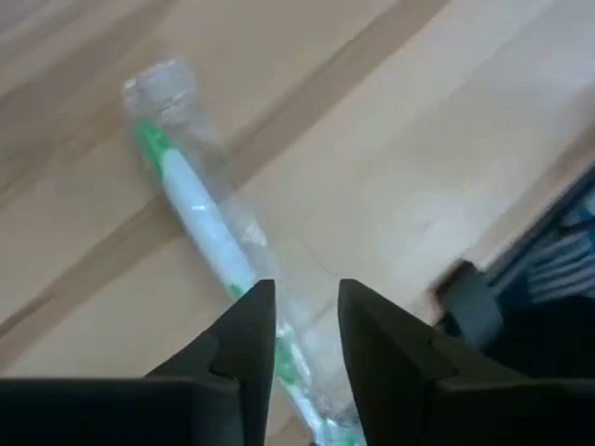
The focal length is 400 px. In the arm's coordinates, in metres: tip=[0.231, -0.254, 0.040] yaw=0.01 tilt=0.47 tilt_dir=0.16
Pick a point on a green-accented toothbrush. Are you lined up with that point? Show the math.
Green-accented toothbrush: pixel (202, 217)
Spot straight below the gripper: (243, 244)
Gap right in the image: about -0.017 m
Gap up in the image: about 0.013 m
Image right, in the arm's axes = (cos(yaw), sin(yaw)) = (cos(0.01), sin(0.01)) = (1.000, 0.010)
Image up, in the arm's axes = (-sin(yaw), cos(yaw)) = (-0.010, 1.000)
Move = gap right * image right + gap up * image up = -0.017 * (1.000, 0.010) + 0.013 * (-0.010, 1.000) = (-0.017, 0.013) m
Target = tip + move = (0.231, -0.254) + (-0.017, 0.013) = (0.214, -0.241) m
Distance to move = sqrt((-0.017)^2 + 0.013^2) = 0.021 m
Lined up (within 0.02 m)? 0.021 >= 0.02, so no
